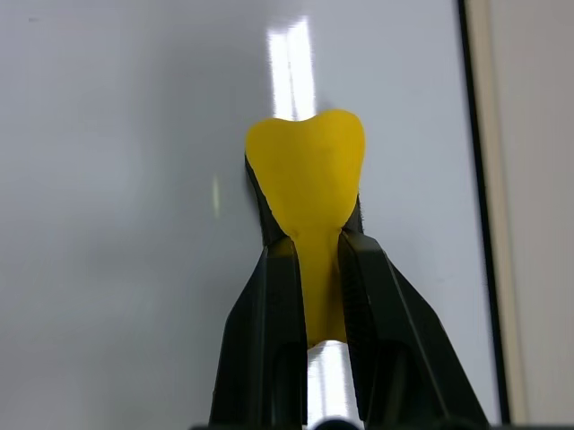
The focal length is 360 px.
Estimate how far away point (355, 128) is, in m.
0.105
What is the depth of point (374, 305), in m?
0.067
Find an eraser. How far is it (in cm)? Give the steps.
Pixel: (305, 192)
Endpoints: (302, 121), (333, 336)
Size in the image = sqrt((333 - 302)^2 + (336 - 121)^2) = 217 px
Real size: about 6.1 cm
Depth = focal length * real size / size in the image = 360 * 6.1 / 217 = 10.1 cm
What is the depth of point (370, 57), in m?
0.122
